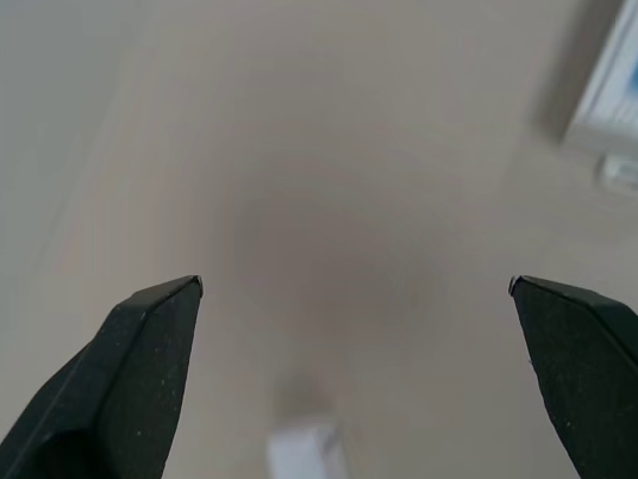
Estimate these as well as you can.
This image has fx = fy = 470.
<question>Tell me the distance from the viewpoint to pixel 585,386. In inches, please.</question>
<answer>3.0 inches</answer>
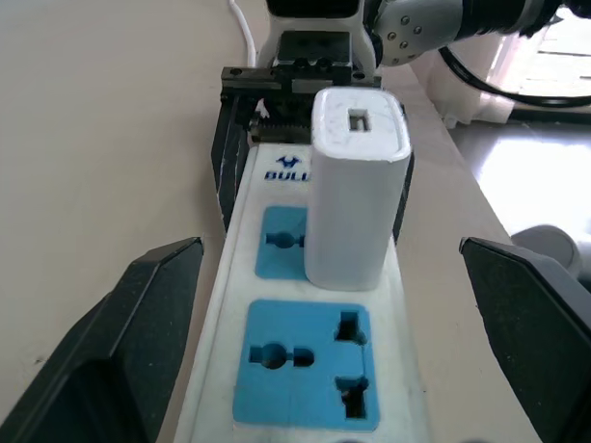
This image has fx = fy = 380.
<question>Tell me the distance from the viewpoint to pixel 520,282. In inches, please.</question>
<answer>3.1 inches</answer>
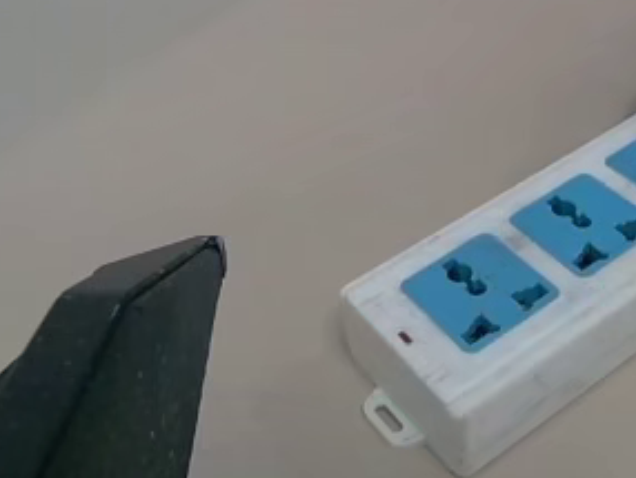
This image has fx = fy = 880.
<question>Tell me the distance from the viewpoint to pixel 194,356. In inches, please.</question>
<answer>3.7 inches</answer>
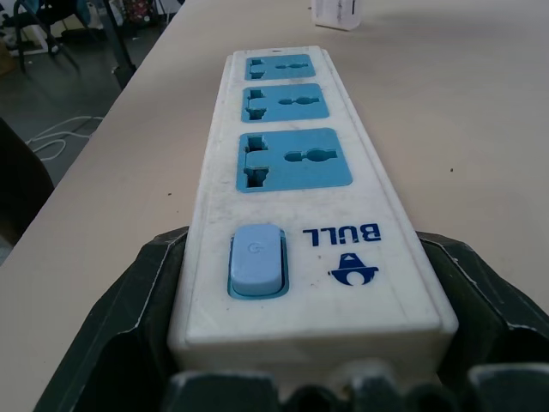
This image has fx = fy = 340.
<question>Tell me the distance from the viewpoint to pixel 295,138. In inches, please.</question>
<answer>4.6 inches</answer>
